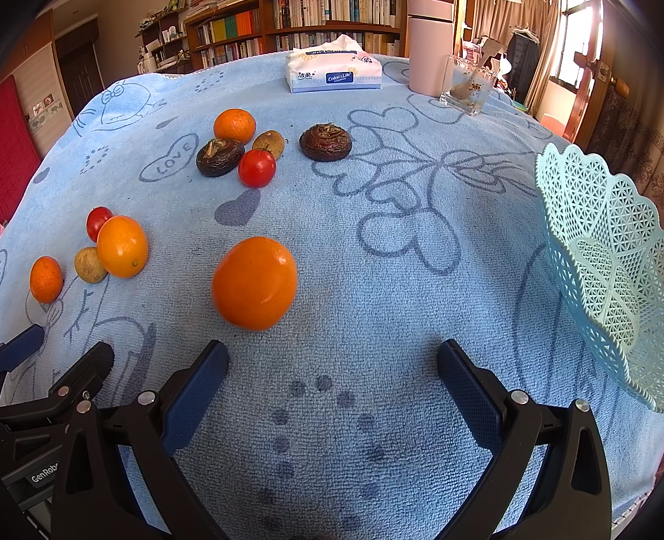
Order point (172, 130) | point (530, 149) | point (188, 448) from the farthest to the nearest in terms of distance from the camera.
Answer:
point (172, 130)
point (530, 149)
point (188, 448)

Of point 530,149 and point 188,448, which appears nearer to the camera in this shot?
point 188,448

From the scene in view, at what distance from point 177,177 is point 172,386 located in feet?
0.605

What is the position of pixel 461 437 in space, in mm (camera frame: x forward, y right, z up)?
(83, 55, -71)

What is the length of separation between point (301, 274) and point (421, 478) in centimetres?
11.1

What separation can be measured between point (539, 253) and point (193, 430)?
0.215 meters

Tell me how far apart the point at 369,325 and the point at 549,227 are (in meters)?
0.101

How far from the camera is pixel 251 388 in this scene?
0.099m

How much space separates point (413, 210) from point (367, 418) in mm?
120

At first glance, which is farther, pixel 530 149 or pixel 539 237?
pixel 530 149

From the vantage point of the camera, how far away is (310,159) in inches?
7.44

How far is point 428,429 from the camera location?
0.087m

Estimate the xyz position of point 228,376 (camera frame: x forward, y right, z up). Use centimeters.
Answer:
(10.1, -4.6, -4.7)

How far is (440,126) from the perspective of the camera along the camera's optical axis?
0.226 meters

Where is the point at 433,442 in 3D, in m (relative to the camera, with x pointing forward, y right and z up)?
(0.083, 0.042, -0.071)

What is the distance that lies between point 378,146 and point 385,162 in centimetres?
2.5

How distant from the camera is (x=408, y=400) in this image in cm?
9.5

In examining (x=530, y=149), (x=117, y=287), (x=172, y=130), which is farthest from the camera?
(x=172, y=130)

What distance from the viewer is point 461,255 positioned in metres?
0.134

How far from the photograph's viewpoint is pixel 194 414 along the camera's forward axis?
0.070 metres

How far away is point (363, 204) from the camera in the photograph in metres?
0.157

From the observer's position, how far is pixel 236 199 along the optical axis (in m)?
0.166
